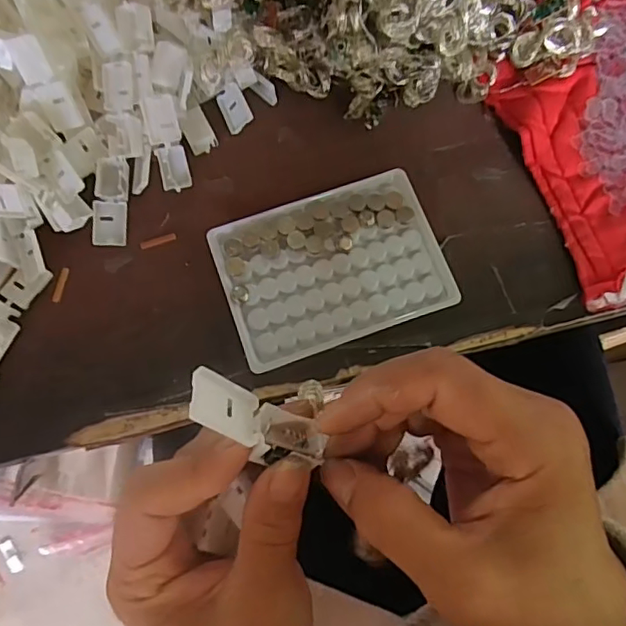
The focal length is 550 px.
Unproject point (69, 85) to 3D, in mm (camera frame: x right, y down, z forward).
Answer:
(-142, -133, 318)

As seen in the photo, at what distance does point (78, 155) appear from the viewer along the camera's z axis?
13.30 inches

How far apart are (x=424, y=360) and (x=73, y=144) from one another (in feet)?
0.884

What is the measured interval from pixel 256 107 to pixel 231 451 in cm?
25.5

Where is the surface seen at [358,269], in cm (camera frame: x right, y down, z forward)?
(2.8, -2.7, 33.5)

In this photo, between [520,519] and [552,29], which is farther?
[552,29]

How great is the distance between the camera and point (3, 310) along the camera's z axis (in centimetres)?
32.3

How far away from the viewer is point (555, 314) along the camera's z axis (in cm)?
33.2

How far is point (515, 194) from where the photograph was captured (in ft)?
1.153

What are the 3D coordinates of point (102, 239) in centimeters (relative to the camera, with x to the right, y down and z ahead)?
(-13.0, -4.5, 33.8)

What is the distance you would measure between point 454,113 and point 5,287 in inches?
12.02

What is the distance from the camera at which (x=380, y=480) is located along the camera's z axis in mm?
186

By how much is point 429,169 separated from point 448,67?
0.214 feet

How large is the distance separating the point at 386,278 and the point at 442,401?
0.169 metres

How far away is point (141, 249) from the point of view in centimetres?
34.1

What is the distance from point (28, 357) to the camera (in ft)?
1.052

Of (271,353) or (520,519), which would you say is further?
(271,353)

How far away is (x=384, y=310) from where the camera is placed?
1.078 ft

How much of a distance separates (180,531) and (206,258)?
0.173m

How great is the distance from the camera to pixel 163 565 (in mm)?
197
